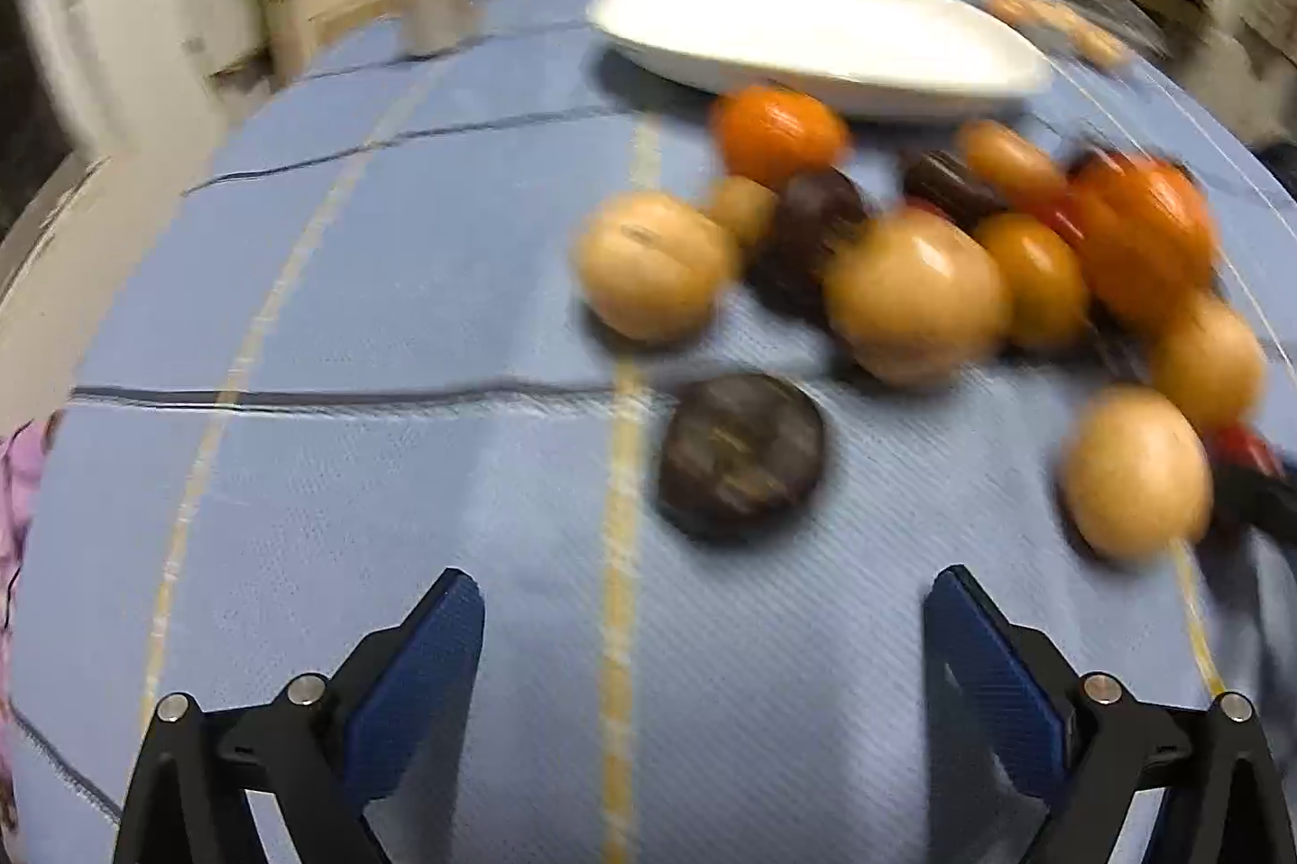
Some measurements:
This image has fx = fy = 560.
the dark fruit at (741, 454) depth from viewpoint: 11 centimeters
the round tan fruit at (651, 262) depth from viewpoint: 14 centimeters
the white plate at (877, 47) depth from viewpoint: 28 centimeters
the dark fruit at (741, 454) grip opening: 3 centimeters
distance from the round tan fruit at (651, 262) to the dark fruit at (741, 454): 6 centimeters
